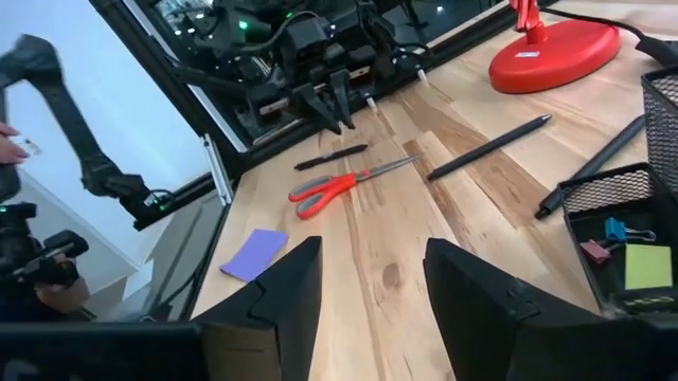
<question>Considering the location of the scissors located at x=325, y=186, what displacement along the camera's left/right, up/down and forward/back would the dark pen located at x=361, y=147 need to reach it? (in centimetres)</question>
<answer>left: 5.2 cm, then down: 6.1 cm, then back: 5.6 cm</answer>
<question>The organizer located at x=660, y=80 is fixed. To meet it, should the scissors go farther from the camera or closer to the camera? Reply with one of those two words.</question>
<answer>closer</answer>
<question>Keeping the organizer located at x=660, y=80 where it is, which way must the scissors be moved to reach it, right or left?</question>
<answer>right</answer>
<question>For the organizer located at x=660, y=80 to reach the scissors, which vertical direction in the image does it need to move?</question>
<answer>down</answer>
